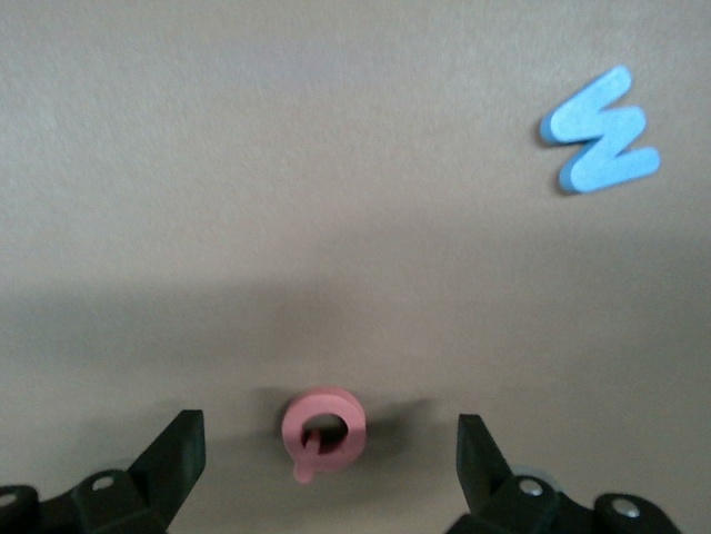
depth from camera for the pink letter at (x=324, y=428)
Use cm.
17.0 centimeters
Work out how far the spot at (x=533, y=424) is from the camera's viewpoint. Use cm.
17.2 centimeters
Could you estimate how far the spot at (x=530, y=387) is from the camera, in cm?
16.9 centimeters
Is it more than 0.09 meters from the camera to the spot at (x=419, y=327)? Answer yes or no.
yes
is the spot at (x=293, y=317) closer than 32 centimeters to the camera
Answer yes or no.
yes
